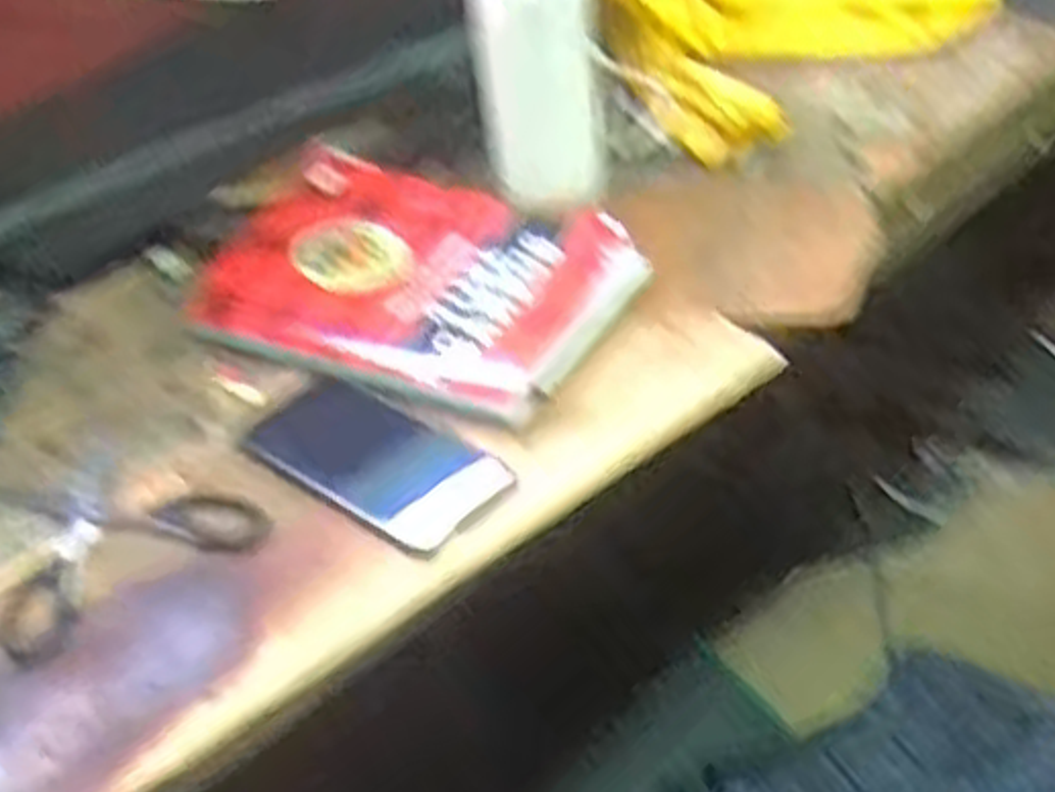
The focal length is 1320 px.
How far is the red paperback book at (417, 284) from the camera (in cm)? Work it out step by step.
Edges: (238, 230), (605, 332)
Real size parallel to the image plane ≈ 25.1 cm
Apparent size = √((605 − 238)² + (332 − 230)²) = 381 px
Depth = focal length × real size / apparent size = 1320 × 25.1 / 381 = 87.0 cm
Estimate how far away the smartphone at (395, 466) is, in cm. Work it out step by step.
Edges: (285, 403), (475, 516)
Real size parallel to the image plane ≈ 12.8 cm
Apparent size = √((475 − 285)² + (516 − 403)²) = 221 px
Depth = focal length × real size / apparent size = 1320 × 12.8 / 221 = 76.5 cm
